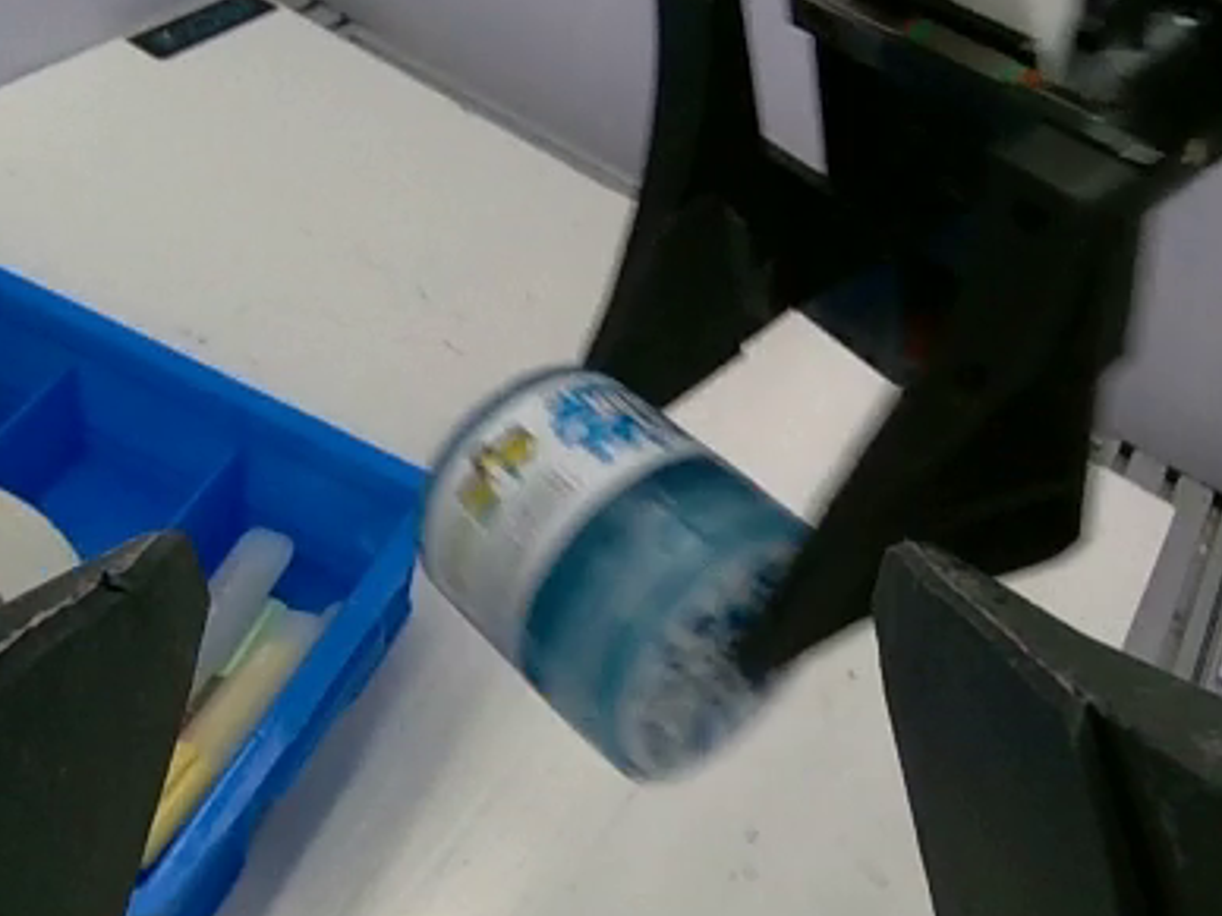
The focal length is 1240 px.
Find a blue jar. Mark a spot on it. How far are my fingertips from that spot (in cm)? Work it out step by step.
Where the fingertips would meet: pixel (533, 567), depth ≈ 14.9 cm
Blue jar: pixel (590, 539), depth ≈ 24.3 cm
Ahead = object depth − fingertip depth = 24.3 − 14.9 = 9.4 cm
Right of the fingertips ≈ 0.8 cm
Down from the fingertips ≈ 0.5 cm
Total distance = √(ahead² + right² + down²) = √(9.4² + 0.8² + 0.5²) = 9.4 cm
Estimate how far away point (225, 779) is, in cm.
39.0
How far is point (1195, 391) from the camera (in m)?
0.736
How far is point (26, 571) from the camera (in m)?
0.467
